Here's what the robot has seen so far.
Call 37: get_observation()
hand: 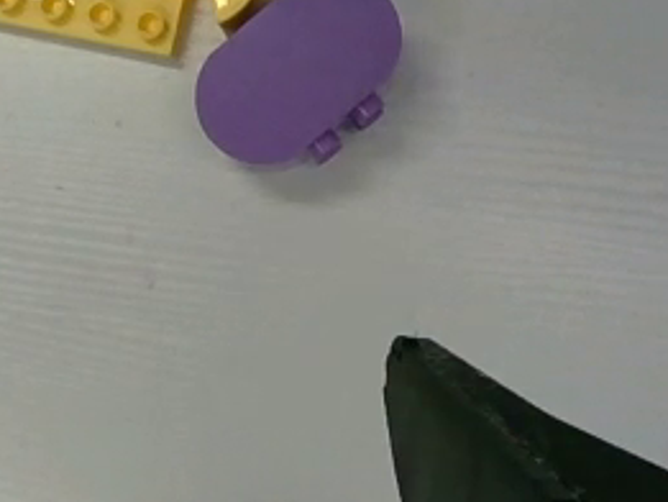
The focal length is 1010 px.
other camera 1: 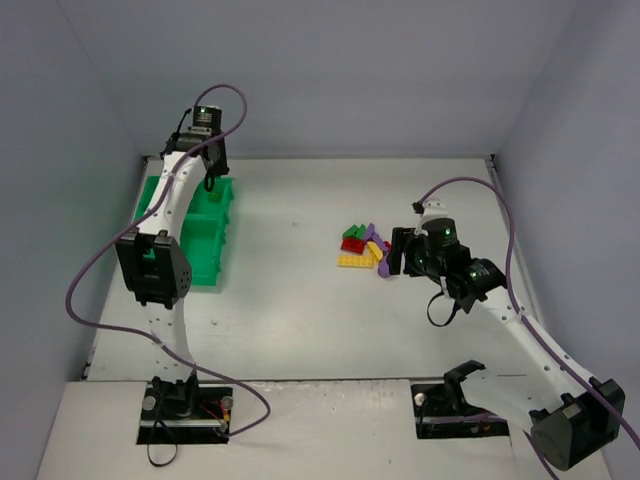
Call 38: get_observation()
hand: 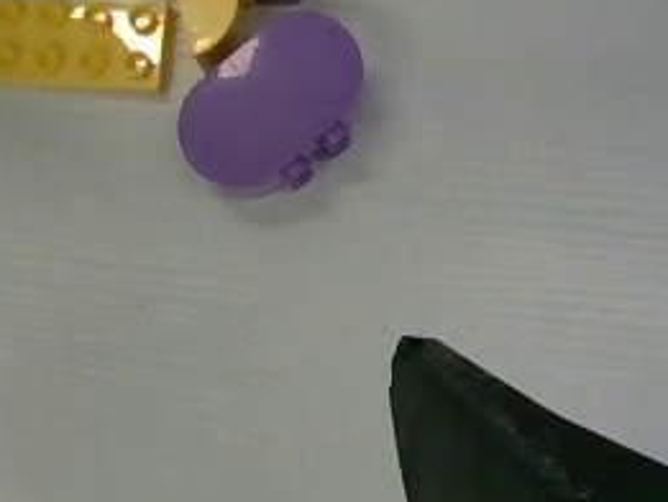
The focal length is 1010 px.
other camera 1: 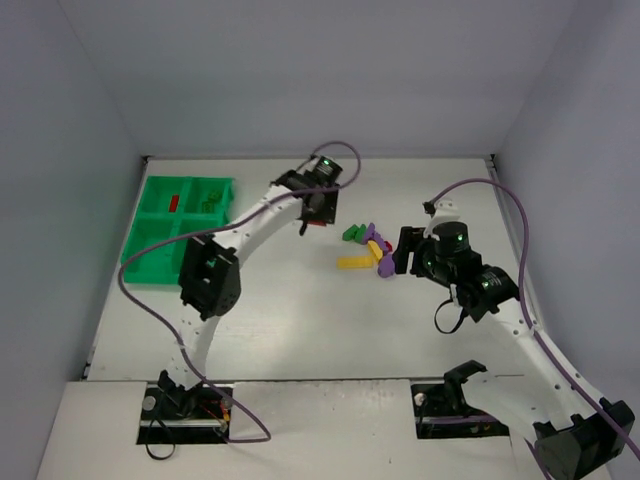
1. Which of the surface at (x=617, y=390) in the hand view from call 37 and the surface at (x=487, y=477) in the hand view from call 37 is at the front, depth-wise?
surface at (x=487, y=477) in the hand view from call 37
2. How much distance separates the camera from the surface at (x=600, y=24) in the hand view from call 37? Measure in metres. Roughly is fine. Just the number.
0.31
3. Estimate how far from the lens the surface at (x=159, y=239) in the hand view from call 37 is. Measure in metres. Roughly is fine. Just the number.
0.31
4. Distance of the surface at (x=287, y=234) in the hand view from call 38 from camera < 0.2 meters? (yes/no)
no
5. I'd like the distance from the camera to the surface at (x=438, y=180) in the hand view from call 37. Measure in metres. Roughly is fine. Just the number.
0.31
